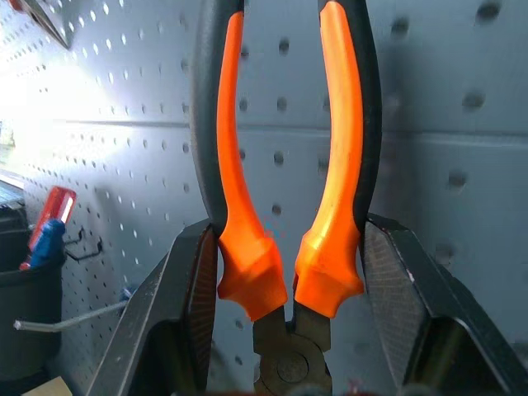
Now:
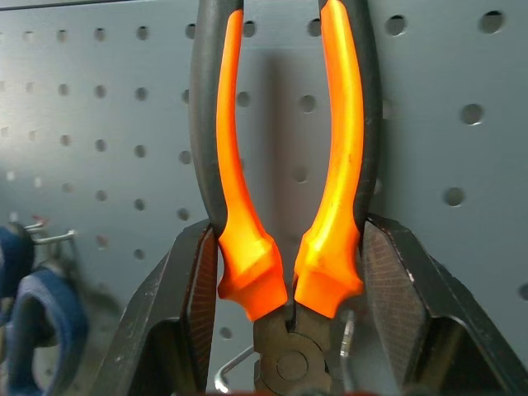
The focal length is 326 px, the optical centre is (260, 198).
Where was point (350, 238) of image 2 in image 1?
moved
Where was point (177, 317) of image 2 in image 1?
on the gripper
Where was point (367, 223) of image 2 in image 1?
on the gripper
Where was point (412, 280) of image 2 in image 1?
on the gripper
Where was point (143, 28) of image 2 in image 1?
hidden
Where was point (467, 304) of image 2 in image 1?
on the gripper
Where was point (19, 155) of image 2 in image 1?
[147, 227]
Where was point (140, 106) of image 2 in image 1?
hidden
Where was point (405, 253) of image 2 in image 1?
on the gripper
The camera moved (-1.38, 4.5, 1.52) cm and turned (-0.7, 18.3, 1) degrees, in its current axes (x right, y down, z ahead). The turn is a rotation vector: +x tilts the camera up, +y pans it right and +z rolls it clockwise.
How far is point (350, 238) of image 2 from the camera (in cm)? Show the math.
Match in image 1: it moved, so can't triangulate
Depth ≈ 8.7 cm
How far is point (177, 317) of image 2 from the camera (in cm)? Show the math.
Match in image 1: it moves with the camera, so can't triangulate
Depth ≈ 6.1 cm
